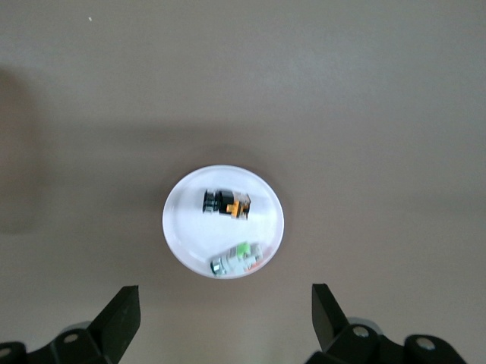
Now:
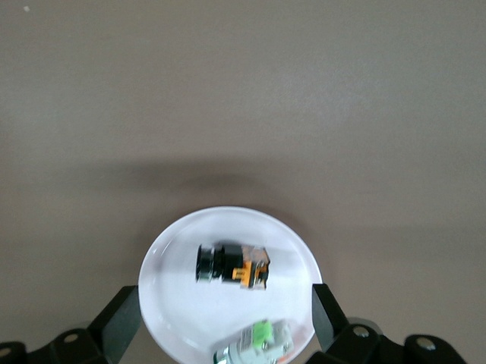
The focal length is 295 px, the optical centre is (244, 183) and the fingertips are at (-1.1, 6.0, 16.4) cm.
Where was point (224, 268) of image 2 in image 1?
[221, 204]
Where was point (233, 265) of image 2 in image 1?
[227, 202]
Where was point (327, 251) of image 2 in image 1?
[289, 199]
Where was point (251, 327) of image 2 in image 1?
[236, 247]
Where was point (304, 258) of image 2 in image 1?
[274, 203]
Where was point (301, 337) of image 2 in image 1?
[268, 253]
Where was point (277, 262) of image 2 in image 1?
[255, 204]
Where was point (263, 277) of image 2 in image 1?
[245, 211]
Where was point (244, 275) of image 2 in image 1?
[234, 210]
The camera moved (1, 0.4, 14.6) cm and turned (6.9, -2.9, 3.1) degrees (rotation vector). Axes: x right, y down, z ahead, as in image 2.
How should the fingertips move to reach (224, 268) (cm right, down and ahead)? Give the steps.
In image 1: (221, 204)
Lens distortion: small
Corrected for the turn = (221, 204) rotated by (-6.9, 2.9, -3.1) degrees = (238, 241)
Shift in y = 241 - 268 = -27 px
Pixels from centre = 241 - 183 = 58 px
Depth = (focal length * move down - pixels from centre * move ahead) / shift = (295 * 0.4 - 58 * 14.6) / (-27) = (118 - 846.8) / (-27) = -728.8 / (-27) = 27.0 cm
Right of the camera = (x - centre x) * depth / focal length = (224 - 244) * 27.0 / 295 = -1.8 cm
Down from the camera = (y - centre y) * depth / focal length = (268 - 183) * 27.0 / 295 = 7.8 cm
Offset = (right, down, depth) - fingertips = (-1.8, 7.8, 27.0) - (-1.1, 6.0, 16.4) = (-0.7, 1.8, 10.6) cm
Between the fingers? no
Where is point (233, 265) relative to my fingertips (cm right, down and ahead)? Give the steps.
In image 1: (227, 202)
Lens distortion: small, but there's too little parallax to triangulate reliably
Depth ~ 26.4 cm
Right of the camera = (x - centre x) * depth / focal length = (233 - 244) * 26.4 / 295 = -1.0 cm
Down from the camera = (y - centre y) * depth / focal length = (265 - 183) * 26.4 / 295 = 7.3 cm
Offset = (right, down, depth) - fingertips = (-1.0, 7.3, 26.4) - (-1.1, 6.0, 16.4) = (0.1, 1.3, 10.0) cm
Between the fingers? no
